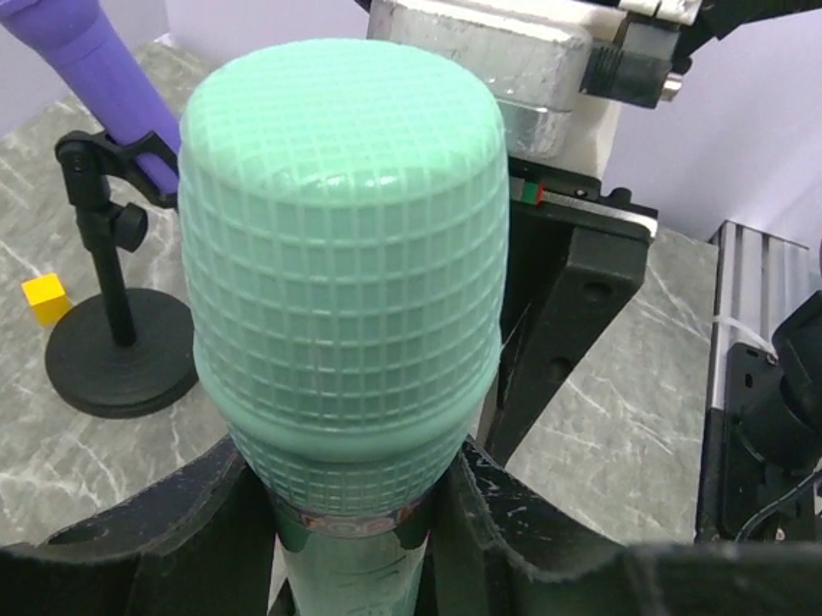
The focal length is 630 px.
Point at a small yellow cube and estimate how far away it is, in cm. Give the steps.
Location: (49, 303)
Opposite edges: (37, 277), (59, 321)
Apparent size = sqrt((59 - 37)**2 + (321 - 277)**2) = 49 px
True size ~ 3.7 cm
Distance = focal length * true size / apparent size = 630 * 3.7 / 49 = 47.6 cm
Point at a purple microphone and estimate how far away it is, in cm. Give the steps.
Location: (105, 68)
Opposite edges: (68, 86), (117, 36)
Apparent size = sqrt((117 - 68)**2 + (86 - 36)**2) = 70 px
True size ~ 3.4 cm
Distance = focal length * true size / apparent size = 630 * 3.4 / 70 = 30.6 cm
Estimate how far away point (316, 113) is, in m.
0.067
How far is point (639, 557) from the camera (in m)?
0.037
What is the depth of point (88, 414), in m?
0.442
